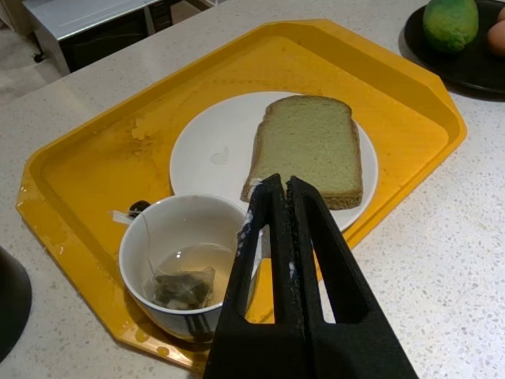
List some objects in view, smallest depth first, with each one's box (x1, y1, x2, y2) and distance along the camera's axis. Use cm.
- white cup: [118, 195, 246, 342], 30.9 cm
- tea bag: [152, 266, 216, 310], 31.5 cm
- bread slice: [241, 95, 363, 210], 43.2 cm
- white plate: [169, 91, 379, 231], 43.6 cm
- yellow tray: [17, 20, 466, 369], 44.9 cm

